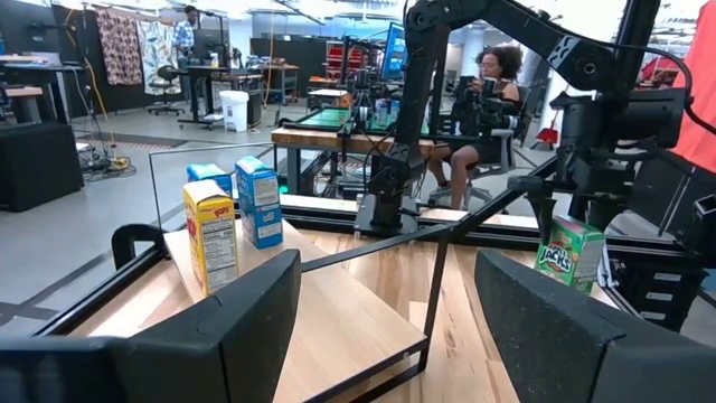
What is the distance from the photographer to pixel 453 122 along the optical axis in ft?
6.85

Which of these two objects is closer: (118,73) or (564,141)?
(564,141)

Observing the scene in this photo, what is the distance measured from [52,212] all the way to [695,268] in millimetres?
3407

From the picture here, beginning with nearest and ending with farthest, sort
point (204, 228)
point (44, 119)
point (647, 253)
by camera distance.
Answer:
point (204, 228)
point (647, 253)
point (44, 119)

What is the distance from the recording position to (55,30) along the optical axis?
333.0cm

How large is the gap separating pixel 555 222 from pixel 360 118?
1.15 meters

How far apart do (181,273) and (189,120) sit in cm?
523.7

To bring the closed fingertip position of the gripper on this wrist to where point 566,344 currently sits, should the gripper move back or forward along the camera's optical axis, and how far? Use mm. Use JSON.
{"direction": "back", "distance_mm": 42}

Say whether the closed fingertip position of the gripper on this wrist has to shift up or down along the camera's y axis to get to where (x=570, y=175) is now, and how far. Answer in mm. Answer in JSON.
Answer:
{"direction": "up", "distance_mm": 59}

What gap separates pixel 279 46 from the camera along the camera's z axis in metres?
4.93

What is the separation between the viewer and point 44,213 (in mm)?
2535

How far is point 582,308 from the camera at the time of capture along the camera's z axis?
0.07 metres

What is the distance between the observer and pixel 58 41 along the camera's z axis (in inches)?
132.64

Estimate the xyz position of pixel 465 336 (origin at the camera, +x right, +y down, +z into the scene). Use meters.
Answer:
(0.137, 0.172, 0.469)

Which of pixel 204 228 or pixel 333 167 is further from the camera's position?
pixel 333 167

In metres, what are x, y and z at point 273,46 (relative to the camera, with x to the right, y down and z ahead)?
(-1.185, -2.152, 4.925)

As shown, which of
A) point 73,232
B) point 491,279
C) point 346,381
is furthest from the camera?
point 73,232

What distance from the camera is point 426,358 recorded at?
41.3 cm

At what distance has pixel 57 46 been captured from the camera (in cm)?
335.7

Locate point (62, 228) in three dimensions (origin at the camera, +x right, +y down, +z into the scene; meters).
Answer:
(-1.944, 0.162, 2.335)

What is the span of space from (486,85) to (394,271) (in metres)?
1.38

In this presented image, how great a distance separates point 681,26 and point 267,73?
4948mm

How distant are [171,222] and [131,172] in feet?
4.28

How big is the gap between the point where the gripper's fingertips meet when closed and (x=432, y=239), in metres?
0.62

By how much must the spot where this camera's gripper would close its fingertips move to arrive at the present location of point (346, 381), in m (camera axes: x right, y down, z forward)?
(-0.023, 0.147, 0.229)

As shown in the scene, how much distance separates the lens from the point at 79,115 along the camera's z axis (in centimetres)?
378.8
